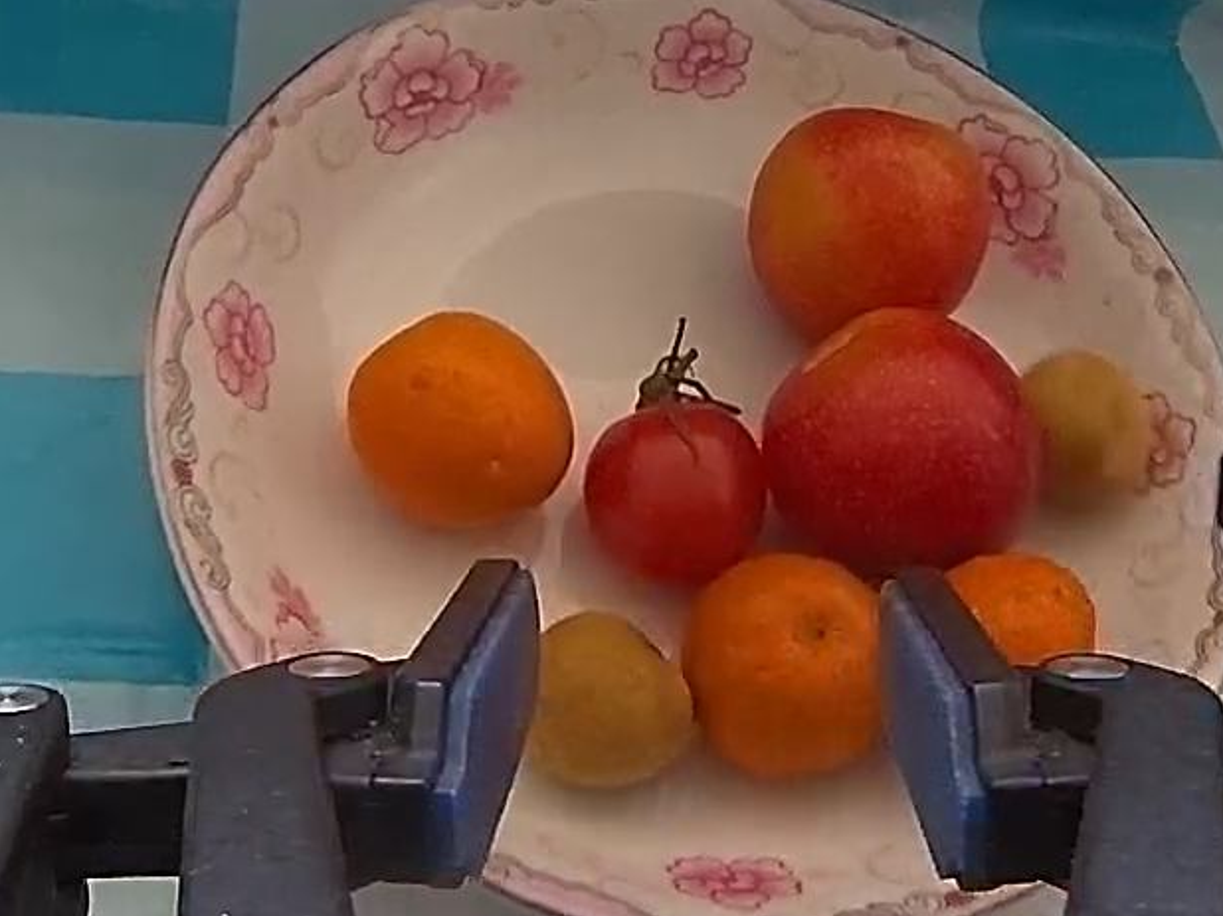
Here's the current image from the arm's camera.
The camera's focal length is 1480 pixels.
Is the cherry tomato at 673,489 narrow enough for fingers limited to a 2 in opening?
Yes
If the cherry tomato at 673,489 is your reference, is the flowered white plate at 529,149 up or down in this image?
Up
